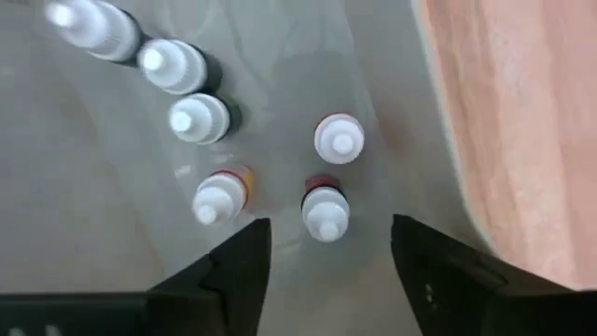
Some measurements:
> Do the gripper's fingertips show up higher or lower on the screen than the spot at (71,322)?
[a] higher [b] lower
a
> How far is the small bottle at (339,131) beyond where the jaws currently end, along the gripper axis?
0.3 in
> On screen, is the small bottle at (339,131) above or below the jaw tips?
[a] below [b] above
b
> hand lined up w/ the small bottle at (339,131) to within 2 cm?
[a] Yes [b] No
b
